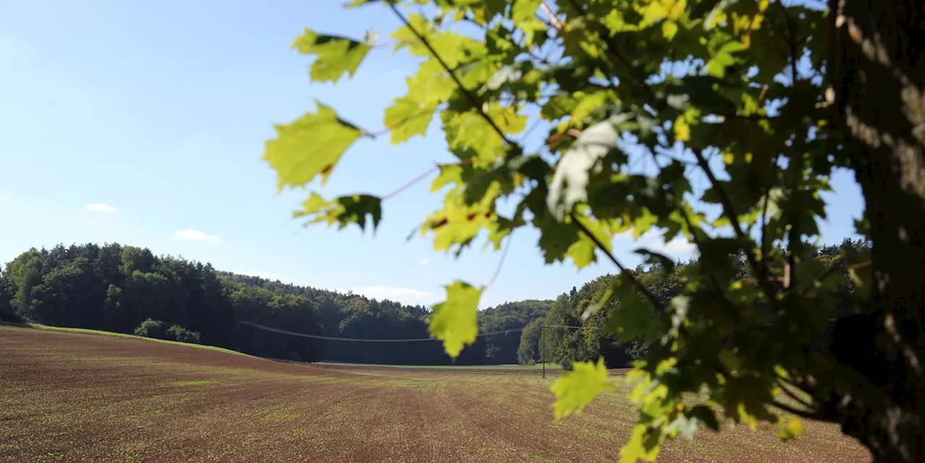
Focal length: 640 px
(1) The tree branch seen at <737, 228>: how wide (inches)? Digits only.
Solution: 0.5
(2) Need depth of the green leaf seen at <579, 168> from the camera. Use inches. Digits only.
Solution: 37.3
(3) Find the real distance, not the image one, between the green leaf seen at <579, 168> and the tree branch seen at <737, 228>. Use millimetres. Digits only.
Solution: 283
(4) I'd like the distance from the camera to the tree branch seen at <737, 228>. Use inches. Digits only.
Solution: 39.8
